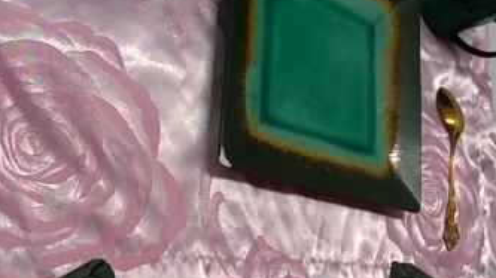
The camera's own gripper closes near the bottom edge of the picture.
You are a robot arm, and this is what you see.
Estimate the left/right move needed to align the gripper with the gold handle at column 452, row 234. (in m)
Right by 0.18 m
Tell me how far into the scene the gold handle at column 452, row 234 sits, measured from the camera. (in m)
About 0.55 m
